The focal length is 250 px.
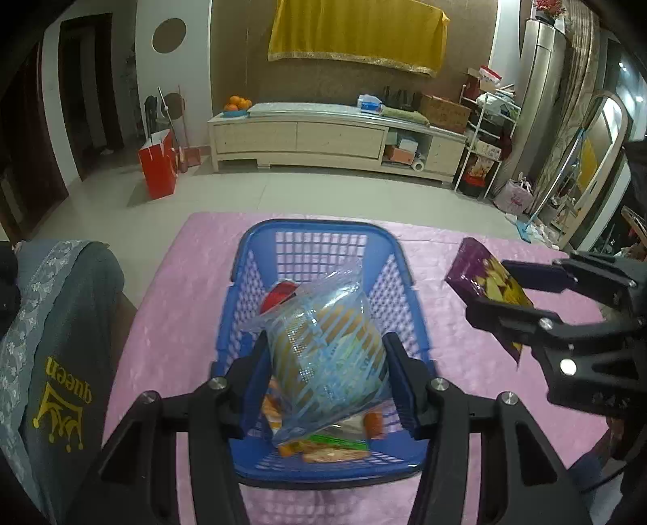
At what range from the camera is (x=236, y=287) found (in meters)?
0.214

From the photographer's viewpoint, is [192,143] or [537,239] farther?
[192,143]

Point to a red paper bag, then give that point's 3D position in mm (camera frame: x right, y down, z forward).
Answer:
(158, 165), at (-977, -610, 1098)

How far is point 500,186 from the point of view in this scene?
57.87 inches

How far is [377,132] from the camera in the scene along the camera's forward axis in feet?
4.322

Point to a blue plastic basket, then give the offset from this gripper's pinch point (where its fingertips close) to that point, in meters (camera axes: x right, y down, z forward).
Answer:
(319, 227), offset (-0.008, -0.084, 0.150)

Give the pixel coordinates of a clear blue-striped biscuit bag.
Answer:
(327,318)

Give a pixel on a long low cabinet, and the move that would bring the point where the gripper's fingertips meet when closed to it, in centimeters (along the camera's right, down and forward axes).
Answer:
(323,141), offset (-1.9, -81.9, 122.9)

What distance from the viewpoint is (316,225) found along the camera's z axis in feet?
0.917

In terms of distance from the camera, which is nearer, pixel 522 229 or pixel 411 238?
pixel 411 238

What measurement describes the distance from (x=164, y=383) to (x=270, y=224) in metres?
0.248

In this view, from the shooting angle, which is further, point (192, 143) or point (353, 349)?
point (192, 143)

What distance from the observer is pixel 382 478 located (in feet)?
0.389

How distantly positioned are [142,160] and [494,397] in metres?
1.687

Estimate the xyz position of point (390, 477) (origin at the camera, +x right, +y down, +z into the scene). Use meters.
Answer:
(0.042, 0.138, 0.119)

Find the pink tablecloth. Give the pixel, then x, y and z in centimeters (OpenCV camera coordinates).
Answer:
(464, 363), at (20.1, 13.5, 30.3)

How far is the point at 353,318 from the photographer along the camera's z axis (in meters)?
0.110

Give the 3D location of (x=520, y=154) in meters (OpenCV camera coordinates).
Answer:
(1.408, -0.844, 1.239)

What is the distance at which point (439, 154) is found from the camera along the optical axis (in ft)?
4.620

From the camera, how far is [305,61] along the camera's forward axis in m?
1.204

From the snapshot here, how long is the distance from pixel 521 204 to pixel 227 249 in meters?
1.969

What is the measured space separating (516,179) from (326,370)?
2070 millimetres
